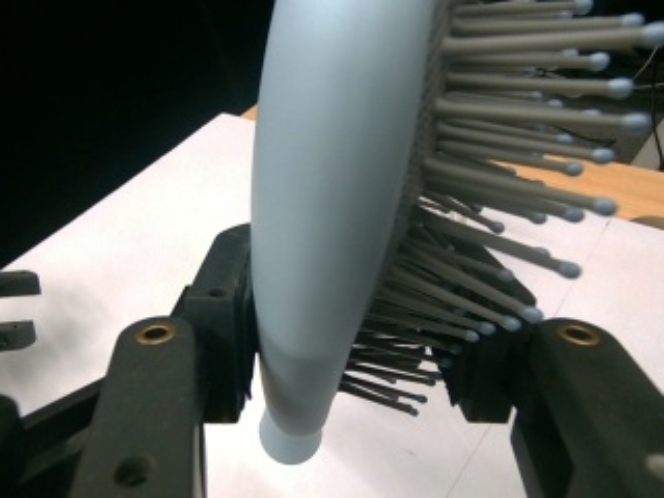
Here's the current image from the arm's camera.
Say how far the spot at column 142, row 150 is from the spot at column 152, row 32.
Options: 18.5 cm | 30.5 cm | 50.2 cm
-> 30.5 cm
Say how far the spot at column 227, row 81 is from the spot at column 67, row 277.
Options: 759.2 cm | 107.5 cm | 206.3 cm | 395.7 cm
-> 107.5 cm
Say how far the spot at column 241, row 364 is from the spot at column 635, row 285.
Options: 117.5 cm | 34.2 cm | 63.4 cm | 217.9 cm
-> 34.2 cm
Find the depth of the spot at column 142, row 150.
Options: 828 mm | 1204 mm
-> 1204 mm
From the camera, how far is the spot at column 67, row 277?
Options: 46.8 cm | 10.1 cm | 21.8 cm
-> 46.8 cm
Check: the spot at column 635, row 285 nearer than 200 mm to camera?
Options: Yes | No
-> No
